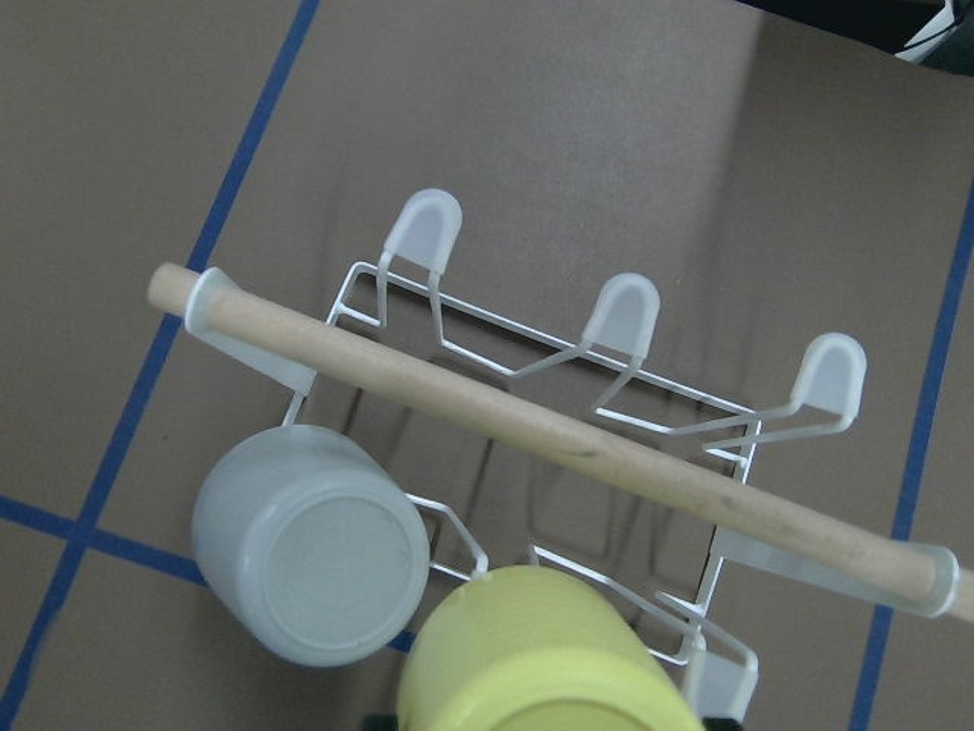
[request] I'd like to know the width of the wooden dowel near <868, 556>. Measure in inches. Just the number.
[reply] 0.5
[request] Now find how far the wooden dowel near <868, 556> is from the yellow cup near <522, 651>. Measure in inches. Just the number.
[reply] 4.5
[request] Estimate the actual length of the wooden dowel near <868, 556>. Measure in inches. Just the number.
[reply] 8.4
